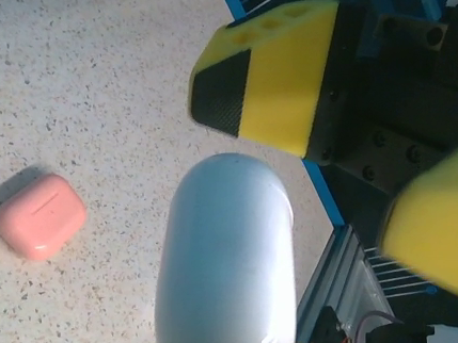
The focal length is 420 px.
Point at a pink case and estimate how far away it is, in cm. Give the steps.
Pixel: (44, 214)
Edge pixels: (8, 243), (76, 193)
Apparent size = √((76 - 8)² + (243 - 193)²) = 84 px
True size ≈ 5.6 cm
Depth = focal length · true size / apparent size = 420 · 5.6 / 84 = 28.0 cm
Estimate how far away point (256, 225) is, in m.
0.061
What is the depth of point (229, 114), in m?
0.136
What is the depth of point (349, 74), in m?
0.159
